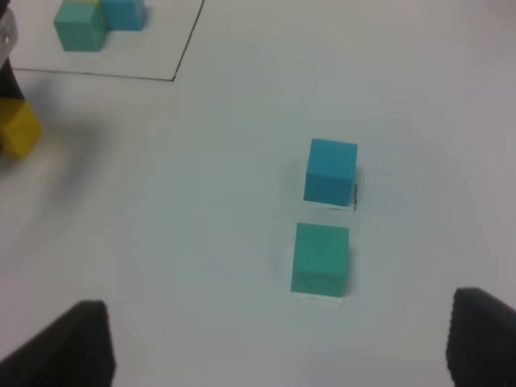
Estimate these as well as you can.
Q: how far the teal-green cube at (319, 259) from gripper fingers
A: 0.244 m, roughly.
